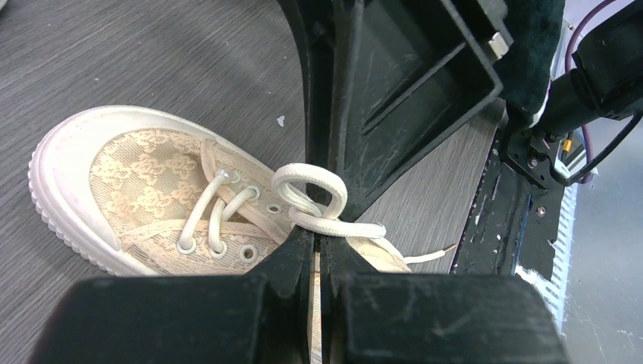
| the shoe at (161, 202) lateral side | left |
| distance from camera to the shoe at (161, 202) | 0.179 m |
